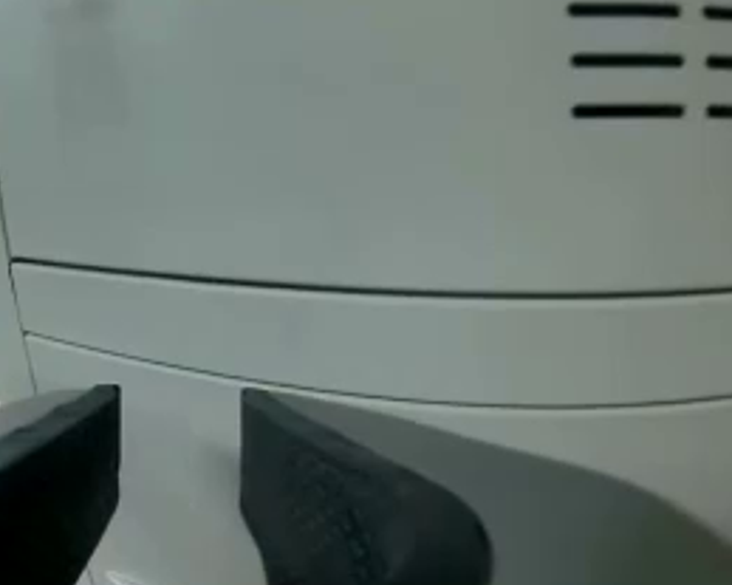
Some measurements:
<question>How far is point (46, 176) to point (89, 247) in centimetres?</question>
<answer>2.8</answer>
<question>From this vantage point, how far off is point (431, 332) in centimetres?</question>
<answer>12.0</answer>
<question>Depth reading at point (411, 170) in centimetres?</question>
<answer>10.1</answer>
